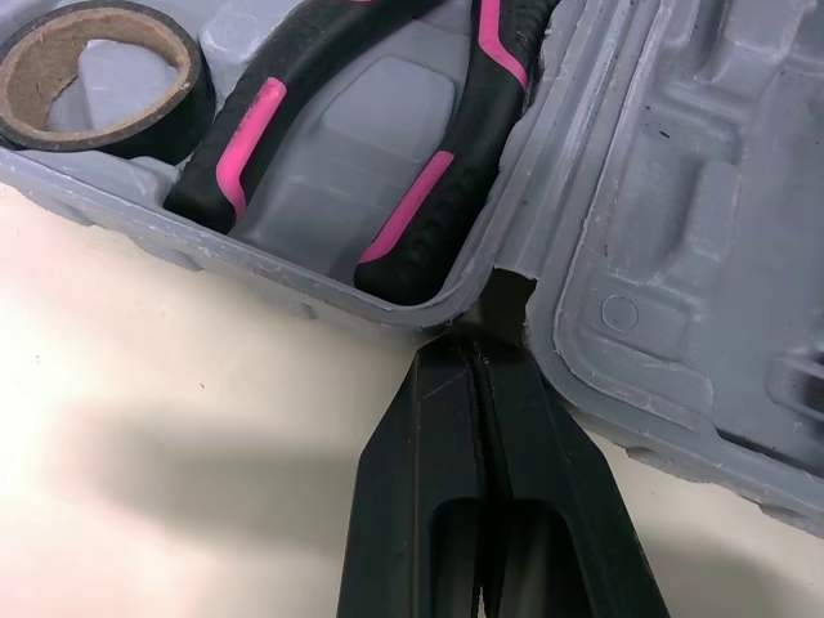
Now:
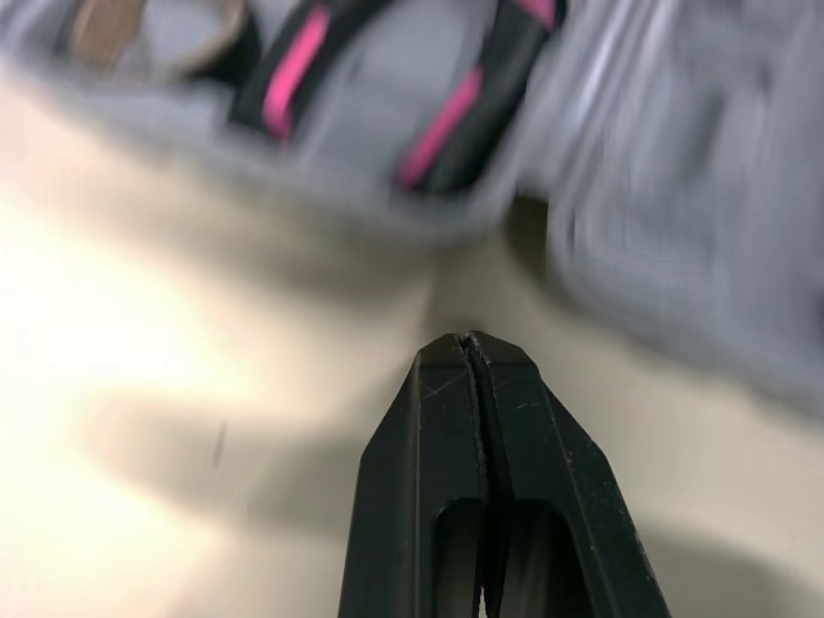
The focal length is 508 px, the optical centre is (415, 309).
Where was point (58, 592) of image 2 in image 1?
out of view
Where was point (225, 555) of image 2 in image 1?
out of view
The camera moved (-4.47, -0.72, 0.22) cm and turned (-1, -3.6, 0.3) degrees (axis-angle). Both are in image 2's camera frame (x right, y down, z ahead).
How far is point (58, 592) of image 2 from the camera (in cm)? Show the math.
Same point in image 1: out of view, so can't triangulate
Estimated depth ≈ 8.5 cm
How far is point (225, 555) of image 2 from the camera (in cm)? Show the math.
Same point in image 1: out of view, so can't triangulate
Estimated depth ≈ 8.8 cm
